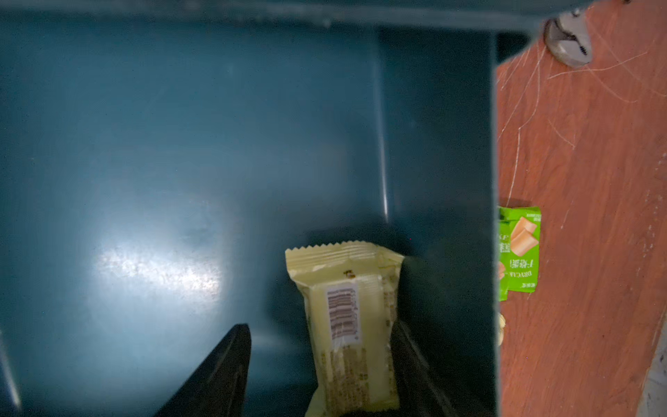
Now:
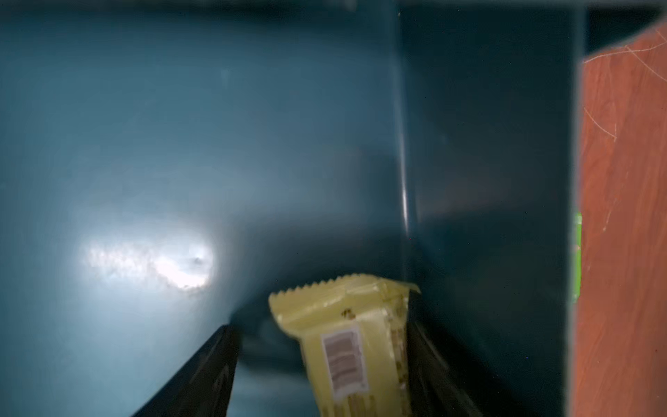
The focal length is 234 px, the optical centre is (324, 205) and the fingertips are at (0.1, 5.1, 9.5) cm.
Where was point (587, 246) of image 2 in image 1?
[547, 242]
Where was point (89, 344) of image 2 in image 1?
[104, 306]
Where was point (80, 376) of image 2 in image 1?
[95, 332]
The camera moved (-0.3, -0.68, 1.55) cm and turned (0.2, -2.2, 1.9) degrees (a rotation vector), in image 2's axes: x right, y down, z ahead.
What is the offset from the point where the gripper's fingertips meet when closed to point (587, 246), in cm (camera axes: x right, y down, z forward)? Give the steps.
Same point in image 1: (547, 242)
Lens distortion: small
With the camera's turn undone = (547, 242) rotated by (-0.2, 2.2, -1.9) degrees = (566, 236)
Disparity in x = 566 - 587 = -21 px
Pixels from centre = 566 - 324 = 242 px
Depth = (focal length · move right - pixels from centre · move ahead) / disparity = (234 · (-0.3) - 242 · 1.55) / (-21) = (-70.2 - 375.1) / (-21) = -445.3 / (-21) = 21.2 cm
Right of the camera ≈ 24.0 cm
Down from the camera ≈ 3.5 cm
Offset = (right, down, depth) - fingertips = (24.0, 3.5, 21.2) - (0.1, 5.1, 9.5) = (23.9, -1.6, 11.7) cm
Between the fingers? no
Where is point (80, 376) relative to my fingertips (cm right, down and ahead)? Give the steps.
Same point in image 1: (95, 332)
Lens distortion: small
With the camera's turn undone = (95, 332) rotated by (-0.2, 2.2, -1.9) degrees = (116, 336)
Disparity in y = 336 - 376 = -40 px
Pixels from centre = 336 - 205 = 131 px
Depth = (focal length · move down - pixels from centre · move ahead) / disparity = (234 · (-0.68) - 131 · 1.55) / (-40) = (-159.12 - 203.05) / (-40) = -362.17 / (-40) = 9.1 cm
Right of the camera ≈ -9.6 cm
Down from the camera ≈ 6.2 cm
Offset = (right, down, depth) - fingertips = (-9.6, 6.2, 9.1) - (0.1, 5.1, 9.5) = (-9.7, 1.1, -0.4) cm
Between the fingers? no
